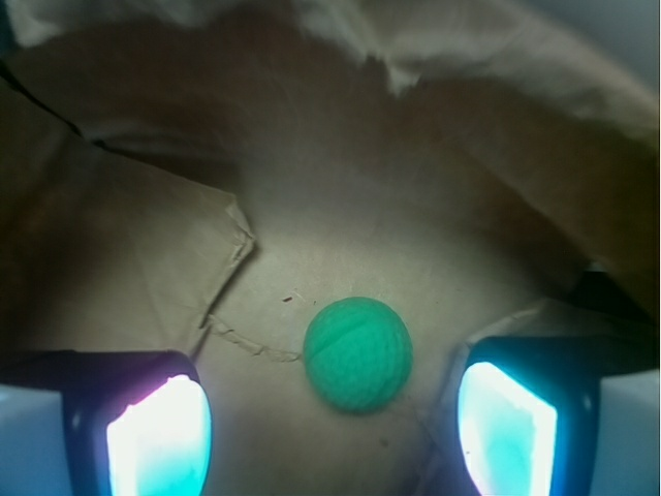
Of the pair the green ball at pixel 358,354 and the spot at pixel 630,177, the one farther out is the green ball at pixel 358,354.
Of the pair the spot at pixel 162,168 and the spot at pixel 444,386, the one farther out is the spot at pixel 162,168.
The camera is separated from the spot at pixel 405,321 by 15 cm.
Judging by eye, the spot at pixel 293,221 is 16 cm from the camera.
The estimated depth of the spot at pixel 483,265 from the camera is 15 cm.
The estimated depth of the spot at pixel 61,323 from the camera is 15 cm.
